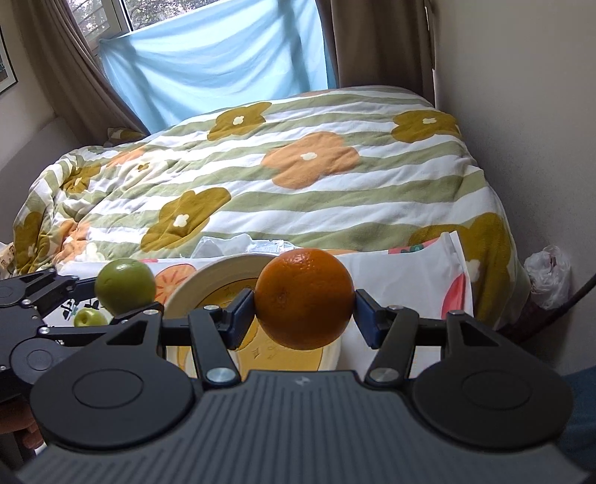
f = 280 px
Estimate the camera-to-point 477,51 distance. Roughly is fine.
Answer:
Approximately 65 cm.
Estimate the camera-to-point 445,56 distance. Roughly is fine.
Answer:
Approximately 89 cm.
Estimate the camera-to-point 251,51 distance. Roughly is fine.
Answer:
Approximately 124 cm.
